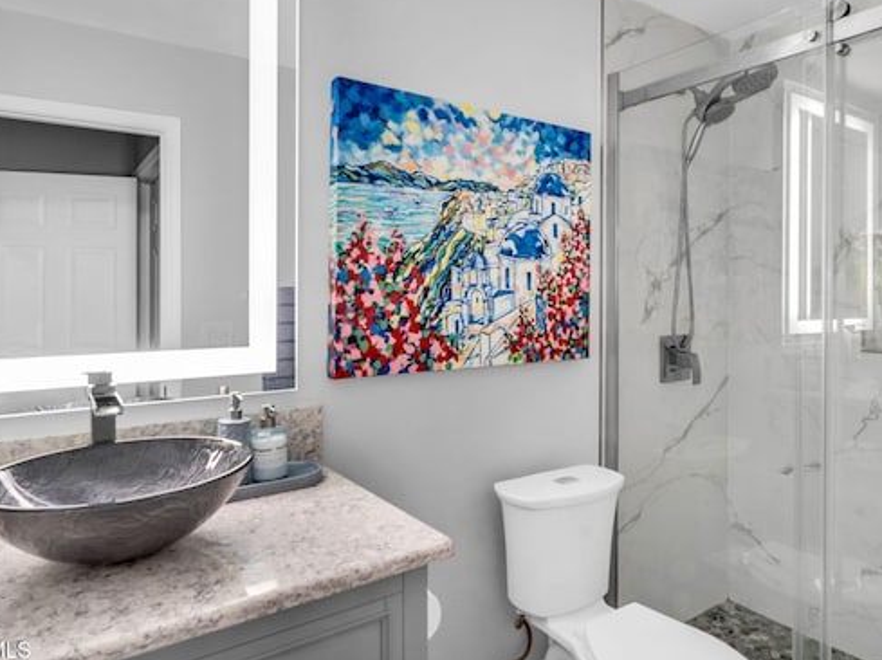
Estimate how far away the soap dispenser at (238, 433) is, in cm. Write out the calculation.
Edge pixels: (242, 398), (242, 482)
Real span ≈ 18.1 cm
Apparent span = 482 - 398 = 84 px
Focal length ≈ 620 px
Distance = focal length · real span / apparent span = 620 · 18.1 / 84 = 133.6 cm
